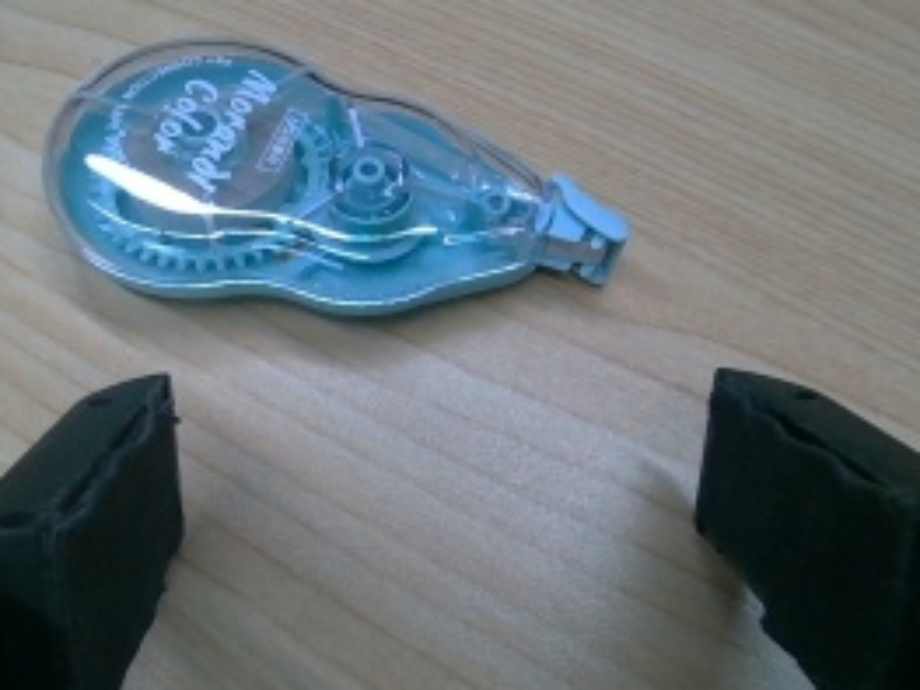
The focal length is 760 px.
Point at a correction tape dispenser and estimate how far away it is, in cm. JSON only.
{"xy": [316, 190], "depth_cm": 11.8}
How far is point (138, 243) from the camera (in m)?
0.119
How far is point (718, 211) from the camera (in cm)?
13.3
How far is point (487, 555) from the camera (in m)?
0.103
